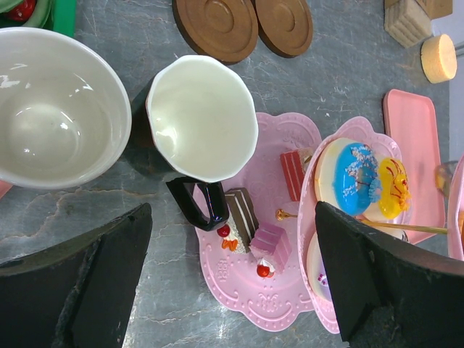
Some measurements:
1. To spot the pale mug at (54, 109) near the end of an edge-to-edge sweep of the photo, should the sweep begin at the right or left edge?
right
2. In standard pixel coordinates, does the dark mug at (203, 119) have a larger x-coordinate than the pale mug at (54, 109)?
yes
